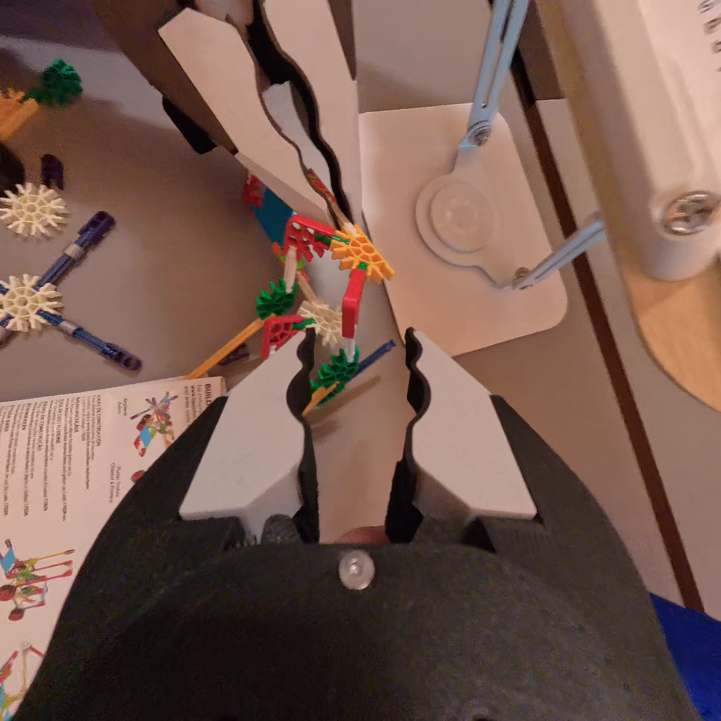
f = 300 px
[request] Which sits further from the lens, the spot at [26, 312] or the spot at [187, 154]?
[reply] spot at [187, 154]
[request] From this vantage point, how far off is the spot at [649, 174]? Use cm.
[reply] 8.7
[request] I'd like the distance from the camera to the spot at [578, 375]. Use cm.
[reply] 27.8
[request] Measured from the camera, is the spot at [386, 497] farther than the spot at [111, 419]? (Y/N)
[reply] Y.
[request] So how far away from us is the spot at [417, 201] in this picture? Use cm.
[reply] 26.7
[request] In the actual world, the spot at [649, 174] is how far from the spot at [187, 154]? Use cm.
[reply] 28.7
